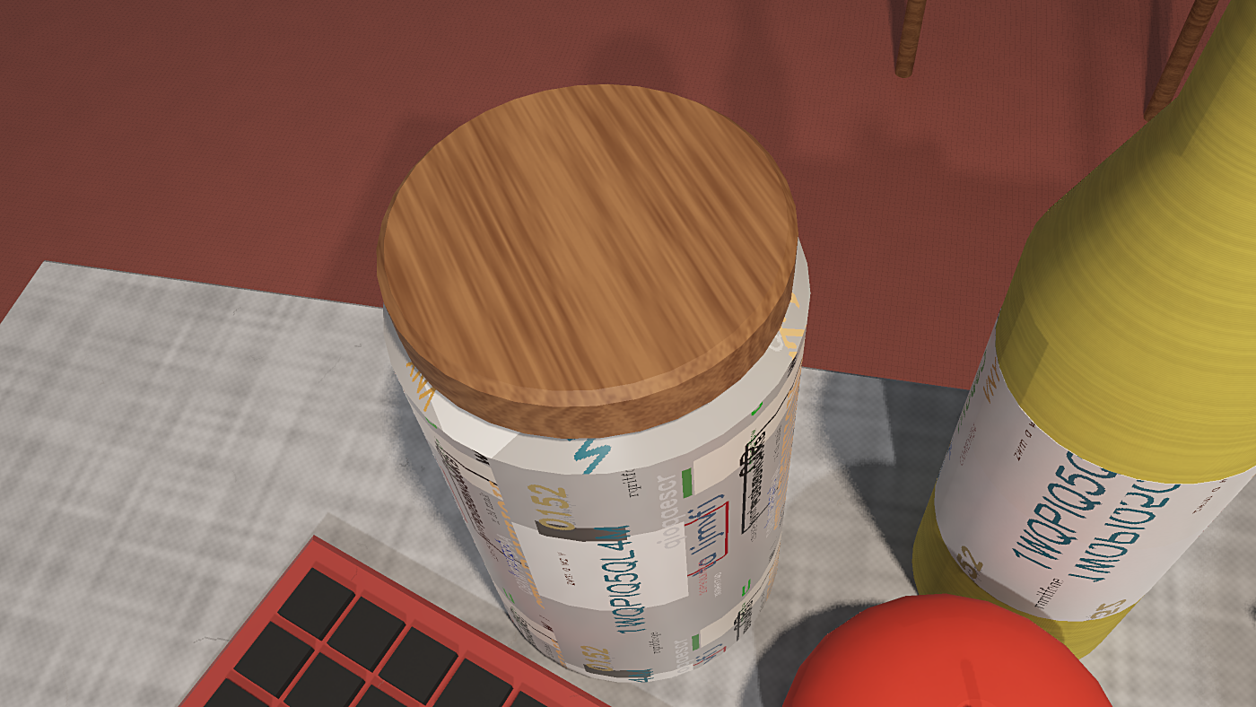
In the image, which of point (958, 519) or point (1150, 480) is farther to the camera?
point (958, 519)

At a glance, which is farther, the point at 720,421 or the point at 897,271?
the point at 897,271

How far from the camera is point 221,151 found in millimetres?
1672

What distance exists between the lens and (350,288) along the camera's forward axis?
1486 millimetres

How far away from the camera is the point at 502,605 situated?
1.034ft

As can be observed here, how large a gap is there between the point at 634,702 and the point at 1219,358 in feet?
0.611

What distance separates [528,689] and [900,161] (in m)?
1.392

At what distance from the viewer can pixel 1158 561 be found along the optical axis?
0.761 feet

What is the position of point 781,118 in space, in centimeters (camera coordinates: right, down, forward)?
(24.3, -37.1, 162.1)

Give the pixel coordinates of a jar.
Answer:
[606,365]

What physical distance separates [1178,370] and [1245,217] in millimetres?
30

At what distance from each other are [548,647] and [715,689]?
0.050m

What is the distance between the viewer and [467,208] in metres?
0.202

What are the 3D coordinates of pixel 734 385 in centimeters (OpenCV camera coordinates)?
(2.0, 0.6, 19.2)

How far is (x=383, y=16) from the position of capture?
6.048 feet

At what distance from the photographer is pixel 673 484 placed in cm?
19.8

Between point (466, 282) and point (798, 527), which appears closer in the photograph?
point (466, 282)

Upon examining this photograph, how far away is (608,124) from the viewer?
0.698 feet
